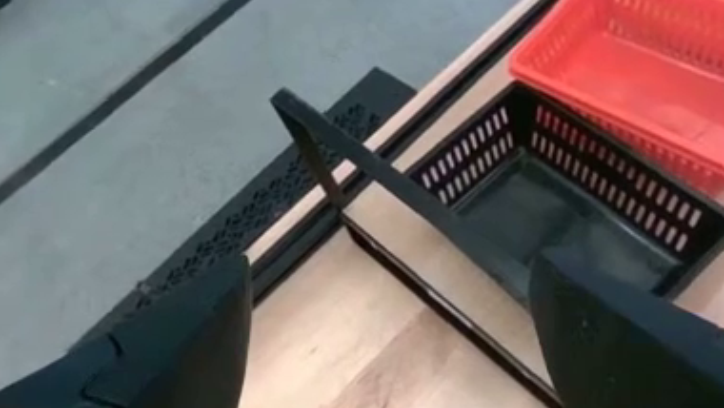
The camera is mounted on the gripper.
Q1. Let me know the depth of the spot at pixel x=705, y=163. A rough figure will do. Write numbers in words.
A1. Thirty-four centimetres

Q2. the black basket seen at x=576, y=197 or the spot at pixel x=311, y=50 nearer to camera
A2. The black basket seen at x=576, y=197

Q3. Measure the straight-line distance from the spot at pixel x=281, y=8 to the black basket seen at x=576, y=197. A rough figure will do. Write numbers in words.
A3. One hundred sixty-nine centimetres

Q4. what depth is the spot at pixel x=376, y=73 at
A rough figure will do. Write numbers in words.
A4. Ninety-four centimetres

